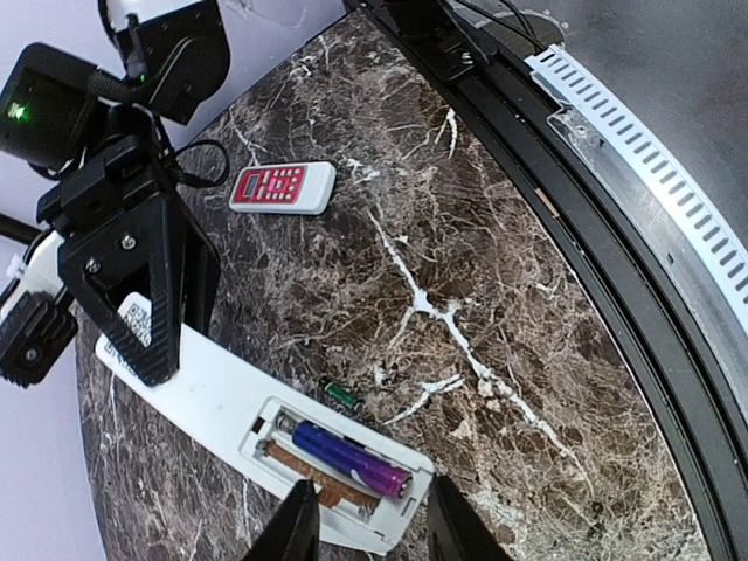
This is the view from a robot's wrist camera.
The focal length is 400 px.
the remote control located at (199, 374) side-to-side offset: left 6 centimetres
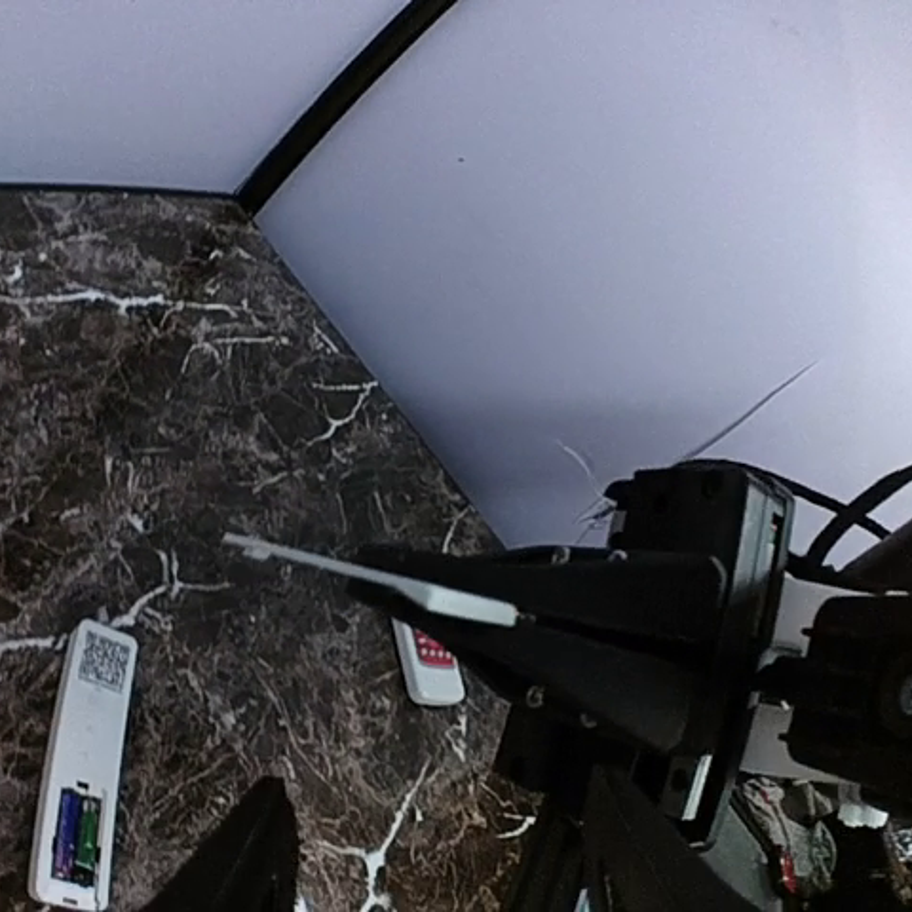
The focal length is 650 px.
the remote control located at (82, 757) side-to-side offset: left 17 centimetres
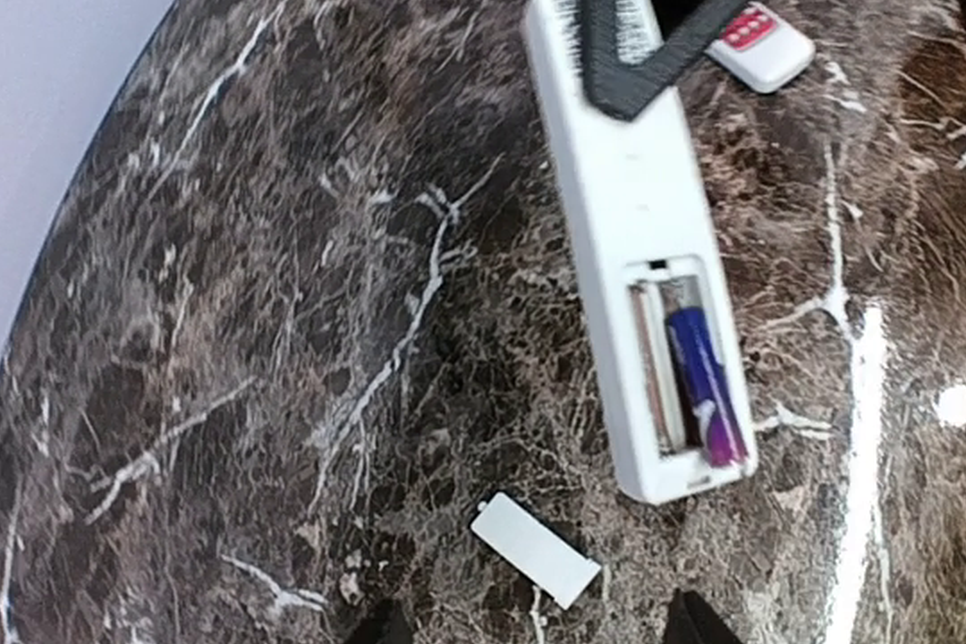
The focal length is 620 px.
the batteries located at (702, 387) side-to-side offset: right 4 centimetres
